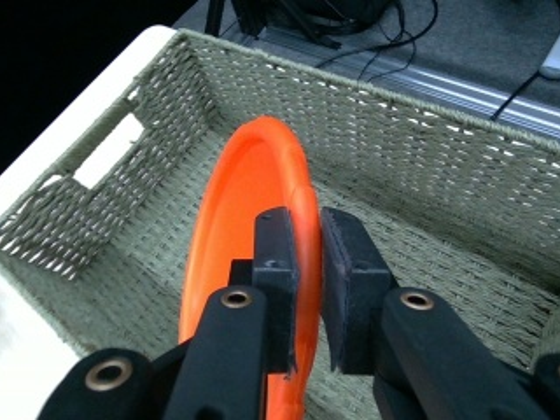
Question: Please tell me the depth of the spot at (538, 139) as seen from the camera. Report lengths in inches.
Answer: 9 inches.

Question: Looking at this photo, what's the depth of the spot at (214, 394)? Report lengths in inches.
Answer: 2 inches.

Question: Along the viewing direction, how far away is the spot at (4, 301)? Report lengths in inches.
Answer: 16 inches.

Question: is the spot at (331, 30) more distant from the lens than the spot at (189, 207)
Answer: Yep.

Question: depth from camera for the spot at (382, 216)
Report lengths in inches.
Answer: 14 inches.

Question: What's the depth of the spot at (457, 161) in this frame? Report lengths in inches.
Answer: 11 inches.

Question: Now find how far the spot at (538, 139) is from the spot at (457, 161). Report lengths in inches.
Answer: 2 inches.

